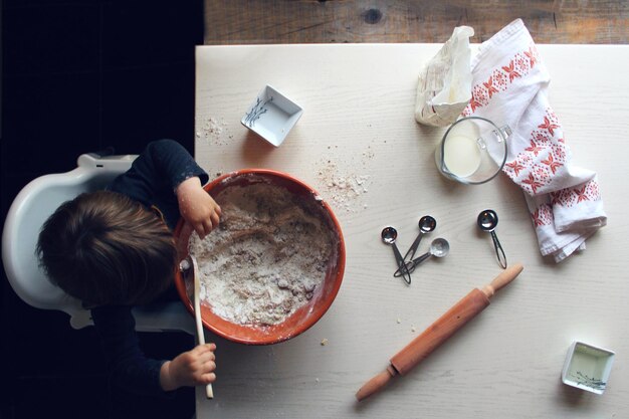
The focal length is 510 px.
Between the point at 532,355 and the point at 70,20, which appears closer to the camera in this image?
the point at 532,355

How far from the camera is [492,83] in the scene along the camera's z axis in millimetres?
1010

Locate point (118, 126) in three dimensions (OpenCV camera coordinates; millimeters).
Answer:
(-603, -256, 1573)

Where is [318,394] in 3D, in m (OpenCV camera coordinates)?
(0.01, 0.36, 1.00)

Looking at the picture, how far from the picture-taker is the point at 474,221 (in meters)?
1.02

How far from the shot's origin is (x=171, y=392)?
1.07m

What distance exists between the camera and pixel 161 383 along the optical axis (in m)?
0.98

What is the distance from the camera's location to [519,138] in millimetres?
1021

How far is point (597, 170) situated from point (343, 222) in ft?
1.72

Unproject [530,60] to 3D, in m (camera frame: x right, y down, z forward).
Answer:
(0.42, -0.29, 0.99)

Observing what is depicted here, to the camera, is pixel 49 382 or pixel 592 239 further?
pixel 49 382

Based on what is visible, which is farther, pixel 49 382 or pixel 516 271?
pixel 49 382

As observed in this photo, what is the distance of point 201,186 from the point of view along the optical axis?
3.19ft

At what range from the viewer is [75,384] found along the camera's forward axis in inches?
61.1

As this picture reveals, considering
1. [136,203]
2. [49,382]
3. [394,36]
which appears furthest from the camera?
[49,382]

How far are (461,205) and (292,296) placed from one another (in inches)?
15.1

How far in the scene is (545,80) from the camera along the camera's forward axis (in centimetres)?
99

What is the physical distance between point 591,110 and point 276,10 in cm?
69

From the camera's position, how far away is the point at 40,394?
1.56 m

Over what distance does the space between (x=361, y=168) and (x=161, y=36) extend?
2.95 ft

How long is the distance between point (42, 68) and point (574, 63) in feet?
4.83

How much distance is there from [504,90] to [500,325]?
461mm

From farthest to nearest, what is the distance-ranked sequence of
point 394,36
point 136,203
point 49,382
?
point 49,382 > point 394,36 > point 136,203
